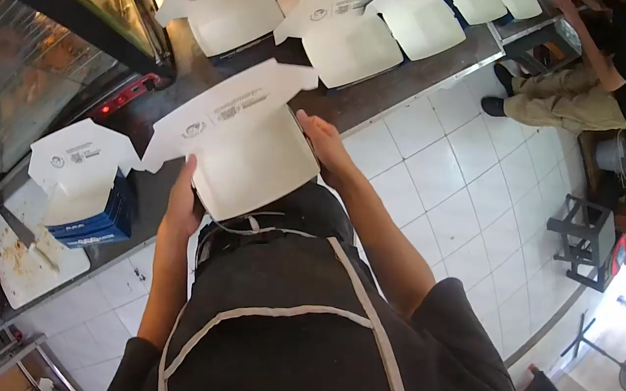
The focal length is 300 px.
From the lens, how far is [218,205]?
52.3cm

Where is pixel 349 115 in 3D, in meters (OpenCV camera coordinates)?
(0.082, -0.171, 0.637)

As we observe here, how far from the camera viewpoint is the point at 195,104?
0.33m

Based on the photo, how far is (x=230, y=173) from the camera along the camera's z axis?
0.52 m

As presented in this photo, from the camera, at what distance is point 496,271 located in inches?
64.15

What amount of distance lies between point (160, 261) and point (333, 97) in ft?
1.49

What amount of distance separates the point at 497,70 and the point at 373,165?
106.9 centimetres

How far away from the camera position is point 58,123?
17.00 inches

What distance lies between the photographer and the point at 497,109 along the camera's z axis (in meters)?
1.45

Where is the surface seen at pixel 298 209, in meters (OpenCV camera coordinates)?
(-0.024, 0.023, 0.499)

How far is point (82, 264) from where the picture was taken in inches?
22.53

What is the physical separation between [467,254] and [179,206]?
1.64 meters

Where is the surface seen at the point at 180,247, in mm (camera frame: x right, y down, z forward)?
(-196, 79, 417)

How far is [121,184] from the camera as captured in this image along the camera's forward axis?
0.51 m

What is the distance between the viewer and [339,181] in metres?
0.44

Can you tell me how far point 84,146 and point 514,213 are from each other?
6.701 feet

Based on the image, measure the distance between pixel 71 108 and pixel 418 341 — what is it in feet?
2.19

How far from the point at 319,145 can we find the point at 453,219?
1350 mm
